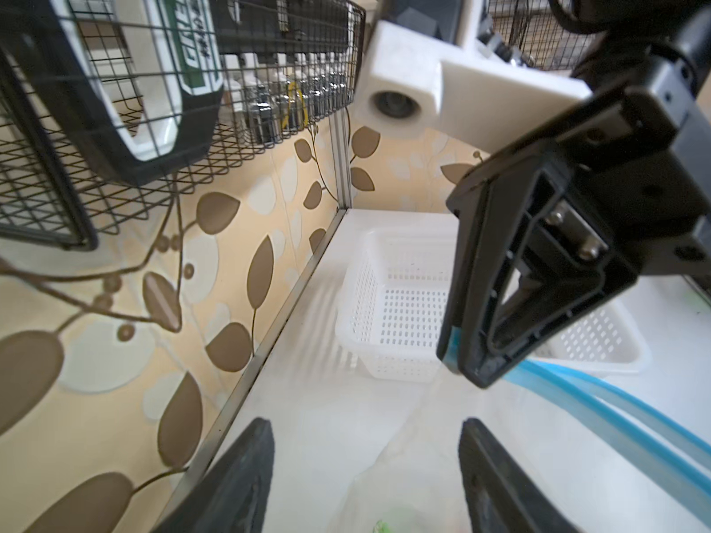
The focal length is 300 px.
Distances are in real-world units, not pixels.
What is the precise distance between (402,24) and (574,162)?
0.082 meters

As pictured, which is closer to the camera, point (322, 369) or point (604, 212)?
point (604, 212)

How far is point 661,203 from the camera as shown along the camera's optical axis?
100 mm

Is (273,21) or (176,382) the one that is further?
(176,382)

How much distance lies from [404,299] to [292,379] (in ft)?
0.749

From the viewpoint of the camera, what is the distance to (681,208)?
0.097 meters

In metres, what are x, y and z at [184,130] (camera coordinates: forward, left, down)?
(0.148, 0.083, -0.062)

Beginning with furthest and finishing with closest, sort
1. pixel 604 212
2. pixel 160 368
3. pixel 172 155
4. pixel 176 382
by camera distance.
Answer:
1. pixel 176 382
2. pixel 160 368
3. pixel 172 155
4. pixel 604 212

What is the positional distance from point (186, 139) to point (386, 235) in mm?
408

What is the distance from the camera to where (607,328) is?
14.02 inches

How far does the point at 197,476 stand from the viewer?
14.32 inches

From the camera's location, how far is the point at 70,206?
8.8 cm

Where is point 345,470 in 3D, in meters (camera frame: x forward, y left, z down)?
(0.342, 0.011, 0.219)

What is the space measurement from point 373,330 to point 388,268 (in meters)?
0.129

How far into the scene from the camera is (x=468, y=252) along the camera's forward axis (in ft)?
0.433

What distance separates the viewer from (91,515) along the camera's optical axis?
0.273 m

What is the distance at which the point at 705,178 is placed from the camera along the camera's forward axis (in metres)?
0.090

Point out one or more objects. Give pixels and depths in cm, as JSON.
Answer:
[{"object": "white perforated basket", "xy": [394, 300], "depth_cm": 53.7}]
